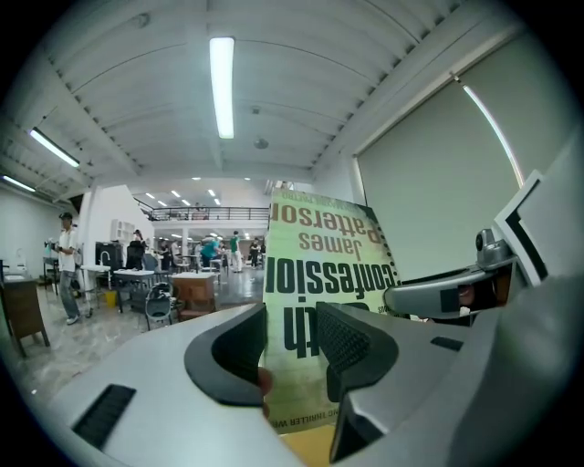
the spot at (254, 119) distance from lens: 1.5 m
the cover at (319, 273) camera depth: 0.1 m
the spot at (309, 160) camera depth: 2.5 m
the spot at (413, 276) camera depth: 1.1 m
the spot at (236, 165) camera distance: 2.4 m
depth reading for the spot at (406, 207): 1.2 m
